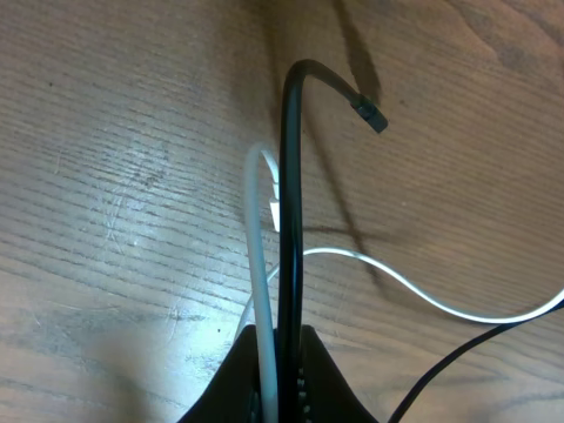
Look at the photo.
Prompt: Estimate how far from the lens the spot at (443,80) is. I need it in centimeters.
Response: 19.0 cm

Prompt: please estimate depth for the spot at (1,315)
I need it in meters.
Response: 0.204 m

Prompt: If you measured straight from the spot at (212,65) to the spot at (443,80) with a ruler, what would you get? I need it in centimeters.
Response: 11.4 cm

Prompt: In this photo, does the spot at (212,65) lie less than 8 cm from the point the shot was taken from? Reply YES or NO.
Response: NO

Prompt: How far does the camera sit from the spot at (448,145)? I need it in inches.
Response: 8.0 in

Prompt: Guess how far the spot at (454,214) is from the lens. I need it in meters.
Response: 0.219 m

